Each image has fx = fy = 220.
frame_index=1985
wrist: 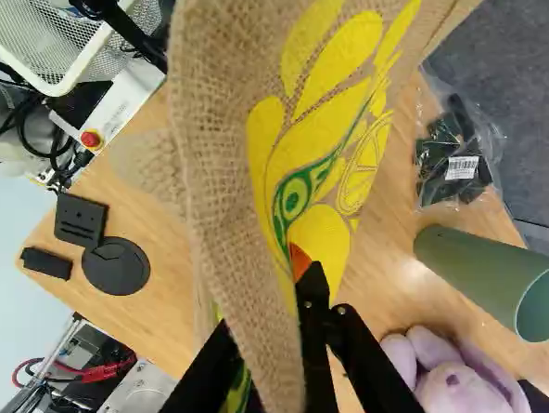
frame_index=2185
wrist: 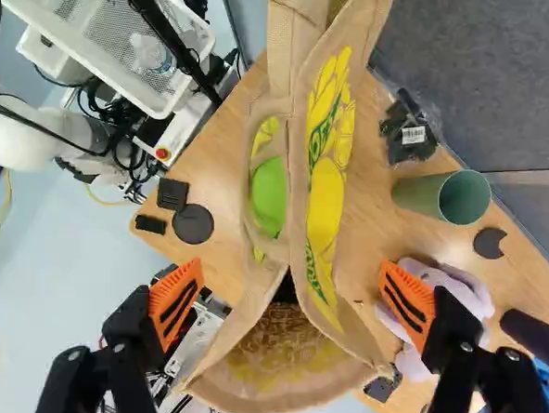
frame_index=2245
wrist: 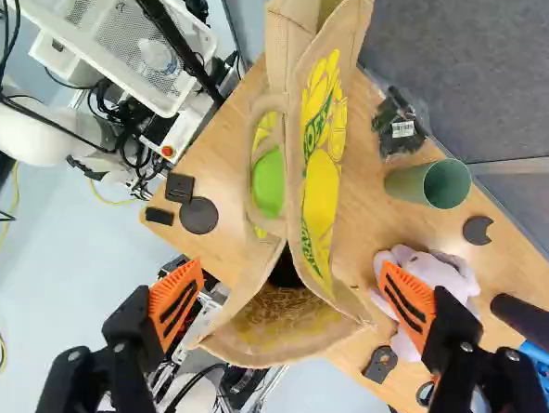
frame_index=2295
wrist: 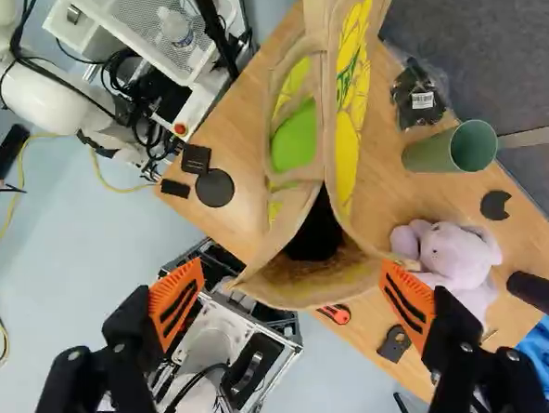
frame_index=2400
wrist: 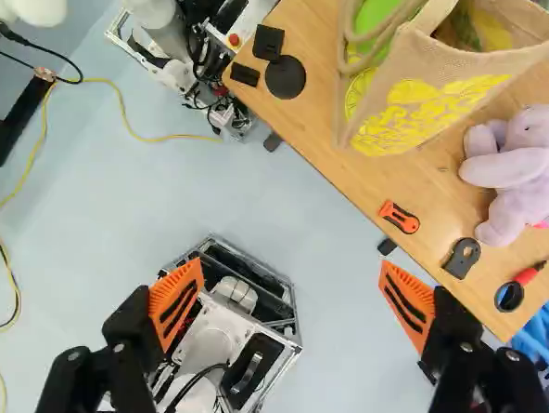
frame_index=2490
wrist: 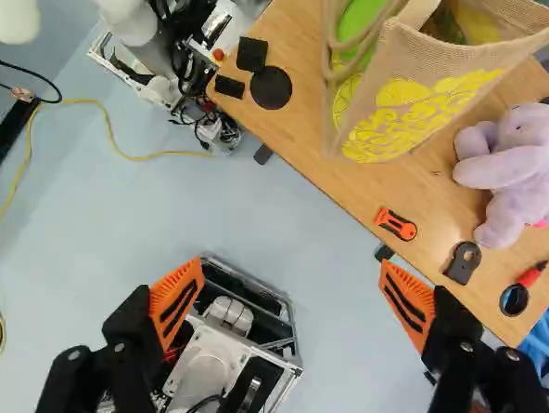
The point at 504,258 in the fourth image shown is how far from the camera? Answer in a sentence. The camera is separated from the point at 504,258 in the fourth image shown by 21.6 inches.
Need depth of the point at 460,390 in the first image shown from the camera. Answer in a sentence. The depth at the point at 460,390 in the first image shown is 10.1 inches.
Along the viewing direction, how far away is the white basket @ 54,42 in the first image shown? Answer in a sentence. The white basket @ 54,42 in the first image shown sits 13.5 inches from the camera.
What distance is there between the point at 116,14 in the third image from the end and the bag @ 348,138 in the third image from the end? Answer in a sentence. A string stretched from the point at 116,14 in the third image from the end to the bag @ 348,138 in the third image from the end would measure 27.3 inches.
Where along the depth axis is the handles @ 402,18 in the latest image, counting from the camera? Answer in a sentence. The handles @ 402,18 in the latest image has a depth from the camera of 8.1 inches.
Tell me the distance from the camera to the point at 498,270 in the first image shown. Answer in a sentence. Looking through the camera, the point at 498,270 in the first image shown is about 8.3 inches away.
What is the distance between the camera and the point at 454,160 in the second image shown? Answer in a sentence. Relative to the camera, the point at 454,160 in the second image shown sits at a depth of 19.1 inches.
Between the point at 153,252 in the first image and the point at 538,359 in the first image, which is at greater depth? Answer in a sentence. Between the point at 153,252 in the first image and the point at 538,359 in the first image, the one lying at greater depth is the point at 538,359 in the first image.
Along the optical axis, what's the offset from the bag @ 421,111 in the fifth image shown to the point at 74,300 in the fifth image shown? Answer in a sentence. The front-to-back separation from the bag @ 421,111 in the fifth image shown back to the point at 74,300 in the fifth image shown is 40.6 inches.
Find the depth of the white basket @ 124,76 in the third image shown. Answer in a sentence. The range from the camera to the white basket @ 124,76 in the third image shown is 21.3 inches.
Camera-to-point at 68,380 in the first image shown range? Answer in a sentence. The distance from the camera to the point at 68,380 in the first image shown is 24.0 inches.
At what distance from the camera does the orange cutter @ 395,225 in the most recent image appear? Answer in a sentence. Along the camera's viewing axis, the orange cutter @ 395,225 in the most recent image is 20.5 inches out.
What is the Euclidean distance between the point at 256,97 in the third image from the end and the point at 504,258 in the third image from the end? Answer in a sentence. The segment joining the point at 256,97 in the third image from the end and the point at 504,258 in the third image from the end has a length of 30.5 inches.
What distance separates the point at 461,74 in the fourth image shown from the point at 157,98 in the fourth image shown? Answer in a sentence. The Euclidean distance from the point at 461,74 in the fourth image shown to the point at 157,98 in the fourth image shown measures 34.7 inches.
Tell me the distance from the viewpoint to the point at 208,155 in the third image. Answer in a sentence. The range from the camera to the point at 208,155 in the third image is 21.4 inches.
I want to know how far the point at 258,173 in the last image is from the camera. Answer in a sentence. The range from the camera to the point at 258,173 in the last image is 47.8 inches.
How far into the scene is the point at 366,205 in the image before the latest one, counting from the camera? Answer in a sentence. The depth of the point at 366,205 in the image before the latest one is 21.7 inches.
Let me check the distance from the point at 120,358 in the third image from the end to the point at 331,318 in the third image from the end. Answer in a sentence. The vector from the point at 120,358 in the third image from the end to the point at 331,318 in the third image from the end has a length of 22.6 inches.
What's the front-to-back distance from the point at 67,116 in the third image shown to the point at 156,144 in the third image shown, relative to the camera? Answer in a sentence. Taking the point at 67,116 in the third image shown as the reference, the point at 156,144 in the third image shown is farther away by 8.6 inches.
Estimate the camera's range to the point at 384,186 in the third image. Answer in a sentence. Along the camera's viewing axis, the point at 384,186 in the third image is 21.1 inches out.
